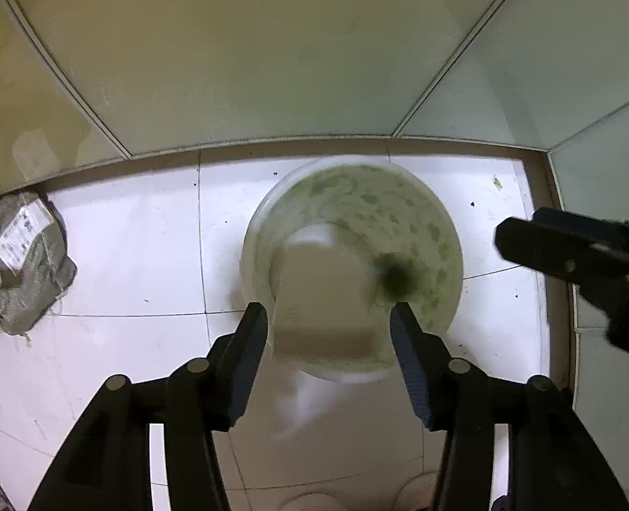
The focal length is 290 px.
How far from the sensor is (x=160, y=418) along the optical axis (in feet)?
0.22

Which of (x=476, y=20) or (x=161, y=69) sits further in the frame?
(x=161, y=69)

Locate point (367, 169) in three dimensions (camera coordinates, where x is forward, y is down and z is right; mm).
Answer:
(239, -73, 45)

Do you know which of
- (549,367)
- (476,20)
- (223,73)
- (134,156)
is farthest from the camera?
(549,367)

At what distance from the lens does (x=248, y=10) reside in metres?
0.14

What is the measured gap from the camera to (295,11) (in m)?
0.15

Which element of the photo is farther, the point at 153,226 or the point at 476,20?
the point at 153,226

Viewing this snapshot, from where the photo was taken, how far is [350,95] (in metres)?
0.27

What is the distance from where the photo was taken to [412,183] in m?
0.24

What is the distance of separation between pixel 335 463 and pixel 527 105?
1.785ft

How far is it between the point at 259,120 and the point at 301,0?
0.536 ft

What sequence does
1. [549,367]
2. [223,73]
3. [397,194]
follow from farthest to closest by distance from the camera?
[549,367] > [397,194] > [223,73]

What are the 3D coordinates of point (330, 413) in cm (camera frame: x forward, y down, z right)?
(33.6, 20.3, 1.8)

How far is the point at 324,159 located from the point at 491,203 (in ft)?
1.06

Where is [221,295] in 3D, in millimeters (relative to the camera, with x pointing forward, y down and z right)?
(336, 49, -110)

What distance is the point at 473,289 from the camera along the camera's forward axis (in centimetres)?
37.8

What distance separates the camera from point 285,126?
317 millimetres

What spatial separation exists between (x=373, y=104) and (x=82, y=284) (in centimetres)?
44.0

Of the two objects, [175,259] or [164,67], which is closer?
[164,67]

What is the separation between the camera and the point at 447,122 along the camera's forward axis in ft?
1.07

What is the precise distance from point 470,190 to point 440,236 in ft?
0.69

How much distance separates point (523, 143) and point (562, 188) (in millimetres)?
114

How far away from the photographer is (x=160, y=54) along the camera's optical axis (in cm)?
16.3
